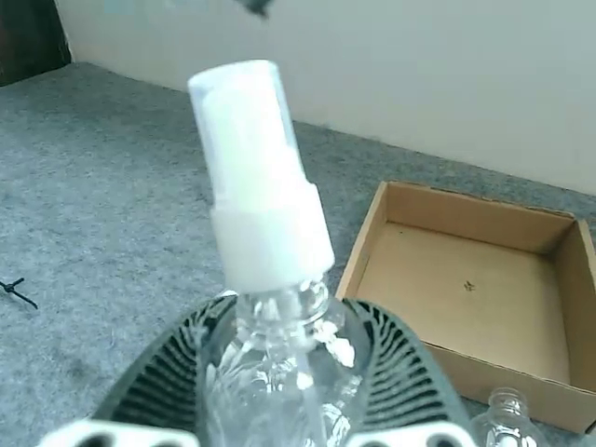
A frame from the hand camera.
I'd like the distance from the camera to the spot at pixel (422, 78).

43.8 cm

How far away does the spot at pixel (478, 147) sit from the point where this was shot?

44.9 cm

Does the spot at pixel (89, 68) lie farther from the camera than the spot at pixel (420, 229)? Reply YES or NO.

YES

